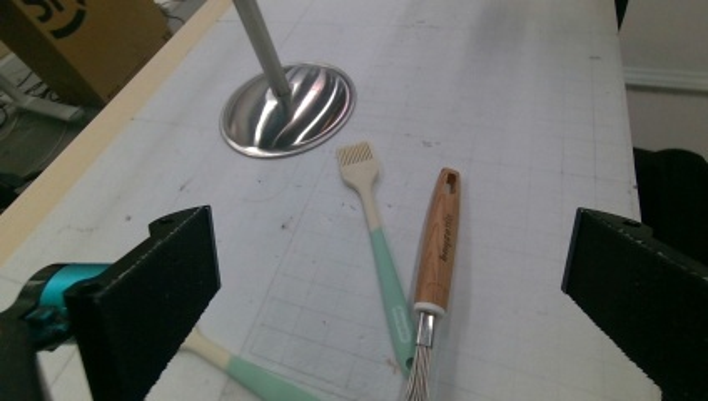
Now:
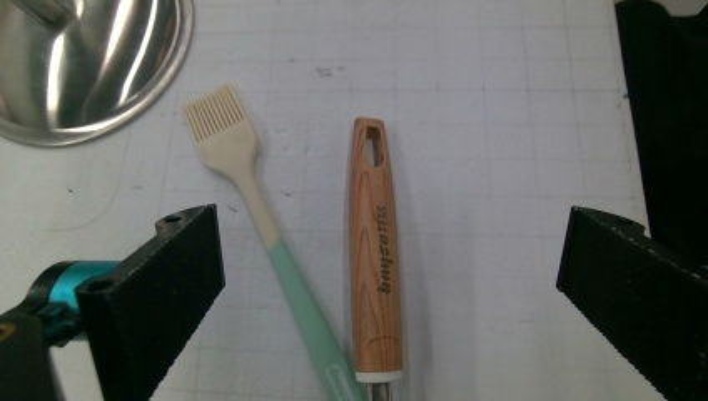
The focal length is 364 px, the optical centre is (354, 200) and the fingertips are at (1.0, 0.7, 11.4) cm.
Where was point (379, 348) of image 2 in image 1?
[433, 289]
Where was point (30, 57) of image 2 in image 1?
[255, 111]
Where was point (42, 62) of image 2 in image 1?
[260, 114]
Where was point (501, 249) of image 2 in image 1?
[529, 263]
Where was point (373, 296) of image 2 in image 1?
[435, 260]
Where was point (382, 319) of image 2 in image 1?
[438, 274]
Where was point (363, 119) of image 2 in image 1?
[447, 168]
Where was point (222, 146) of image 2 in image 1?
[357, 170]
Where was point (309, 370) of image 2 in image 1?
[380, 310]
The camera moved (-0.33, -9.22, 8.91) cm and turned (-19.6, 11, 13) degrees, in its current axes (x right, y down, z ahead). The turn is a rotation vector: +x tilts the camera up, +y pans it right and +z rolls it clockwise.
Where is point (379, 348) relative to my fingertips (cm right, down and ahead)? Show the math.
Same point in image 1: (433, 289)
Lens distortion: small
With the camera's turn undone = (433, 289) rotated by (19.6, -11, -13) degrees = (364, 151)
Shift in y = 151 − 348 = -197 px
Pixels from centre = 151 − 200 = -49 px
Depth = (focal length × move down − pixels from centre × move ahead) / shift = (364 × (-9.22) − (-49) × 8.91) / (-197) = (-3356.08 − (-436.59)) / (-197) = -2919.49 / (-197) = 14.8 cm
Right of the camera = (x − centre x) × depth / focal length = (379 − 354) × 14.8 / 364 = 1.0 cm
Down from the camera = (y − centre y) × depth / focal length = (348 − 200) × 14.8 / 364 = 6.0 cm
Offset = (right, down, depth) − fingertips = (1.0, 6.0, 14.8) − (1.0, 0.7, 11.4) = (0.0, 5.3, 3.4) cm
Would closing now pinch that exact spot? no
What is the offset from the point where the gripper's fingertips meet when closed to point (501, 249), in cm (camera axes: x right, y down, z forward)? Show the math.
Same point in image 1: (529, 263)
Lens distortion: small
With the camera's turn undone = (529, 263) rotated by (19.6, -11, -13) degrees = (447, 107)
Shift in y = 107 − 249 = -142 px
Pixels from centre = 107 − 200 = -93 px
Depth = (focal length × move down − pixels from centre × move ahead) / shift = (364 × (-9.22) − (-93) × 8.91) / (-142) = (-3356.08 − (-828.63)) / (-142) = -2527.45 / (-142) = 17.8 cm
Right of the camera = (x − centre x) × depth / focal length = (501 − 354) × 17.8 / 364 = 7.2 cm
Down from the camera = (y − centre y) × depth / focal length = (249 − 200) × 17.8 / 364 = 2.4 cm
Offset = (right, down, depth) − fingertips = (7.2, 2.4, 17.8) − (1.0, 0.7, 11.4) = (6.2, 1.7, 6.4) cm
Would closing now pinch that exact spot? no
